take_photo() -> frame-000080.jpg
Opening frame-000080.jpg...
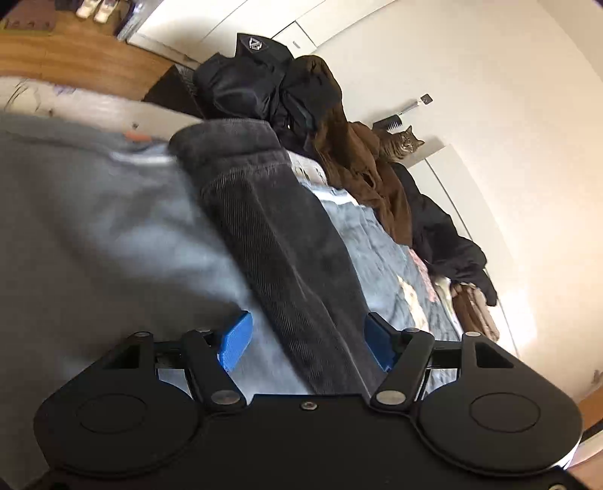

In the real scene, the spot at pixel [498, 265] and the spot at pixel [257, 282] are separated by 1692 mm, point to point.
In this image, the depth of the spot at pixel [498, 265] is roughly 1399 mm.
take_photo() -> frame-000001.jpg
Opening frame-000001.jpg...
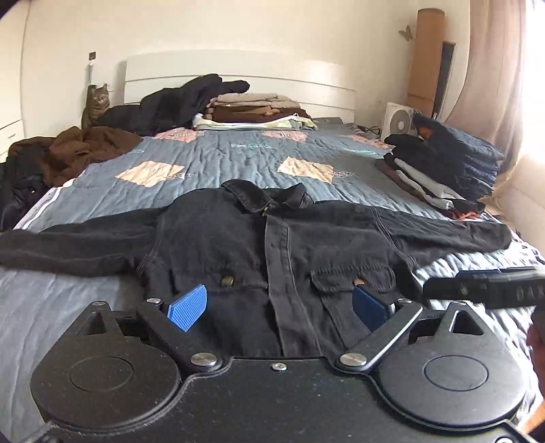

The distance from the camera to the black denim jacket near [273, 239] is 456 mm.
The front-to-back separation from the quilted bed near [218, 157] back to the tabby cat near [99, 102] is 197 mm.
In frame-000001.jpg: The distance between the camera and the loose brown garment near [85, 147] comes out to 791 mm.
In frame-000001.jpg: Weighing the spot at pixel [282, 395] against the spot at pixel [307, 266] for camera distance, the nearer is the spot at pixel [282, 395].
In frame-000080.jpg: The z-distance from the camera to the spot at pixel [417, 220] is 1117 mm.
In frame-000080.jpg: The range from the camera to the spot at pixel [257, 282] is 166 mm.
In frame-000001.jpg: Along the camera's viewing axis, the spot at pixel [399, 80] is 1775 mm out.
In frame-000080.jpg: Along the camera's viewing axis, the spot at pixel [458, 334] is 1098 mm out.
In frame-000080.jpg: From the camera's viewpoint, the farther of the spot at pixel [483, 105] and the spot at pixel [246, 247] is the spot at pixel [483, 105].
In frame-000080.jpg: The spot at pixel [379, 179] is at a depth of 816 mm.
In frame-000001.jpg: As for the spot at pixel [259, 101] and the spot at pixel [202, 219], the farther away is the spot at pixel [259, 101].
